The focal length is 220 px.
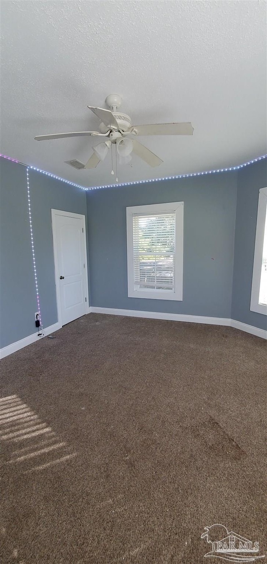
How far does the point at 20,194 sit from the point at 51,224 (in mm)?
641

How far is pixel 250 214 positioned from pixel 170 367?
2516 millimetres

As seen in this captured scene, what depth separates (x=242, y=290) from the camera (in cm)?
353

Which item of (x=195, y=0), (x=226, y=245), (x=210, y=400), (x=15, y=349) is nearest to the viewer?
(x=195, y=0)

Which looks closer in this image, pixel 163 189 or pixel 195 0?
pixel 195 0

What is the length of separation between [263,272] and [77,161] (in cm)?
301

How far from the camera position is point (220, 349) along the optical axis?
2979mm

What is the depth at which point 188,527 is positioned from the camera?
1.11 meters

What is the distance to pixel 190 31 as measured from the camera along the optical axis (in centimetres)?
122

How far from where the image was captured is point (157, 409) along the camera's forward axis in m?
1.92

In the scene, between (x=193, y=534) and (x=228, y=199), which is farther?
(x=228, y=199)

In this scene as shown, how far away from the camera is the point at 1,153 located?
2693 mm

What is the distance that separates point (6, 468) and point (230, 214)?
13.1 ft

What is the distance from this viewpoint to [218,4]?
42.8 inches

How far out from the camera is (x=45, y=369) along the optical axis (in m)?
2.62

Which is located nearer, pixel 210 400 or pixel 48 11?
pixel 48 11

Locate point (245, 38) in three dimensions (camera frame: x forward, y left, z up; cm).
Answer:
(126, -65, 141)

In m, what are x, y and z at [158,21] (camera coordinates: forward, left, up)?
(1.16, -0.13, 1.39)

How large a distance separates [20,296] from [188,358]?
246cm

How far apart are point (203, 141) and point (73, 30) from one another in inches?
67.6

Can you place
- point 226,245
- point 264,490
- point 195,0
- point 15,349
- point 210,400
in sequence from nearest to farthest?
1. point 195,0
2. point 264,490
3. point 210,400
4. point 15,349
5. point 226,245

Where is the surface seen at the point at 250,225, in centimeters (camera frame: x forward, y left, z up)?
(329, -176, 86)

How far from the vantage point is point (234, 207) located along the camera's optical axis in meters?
3.52
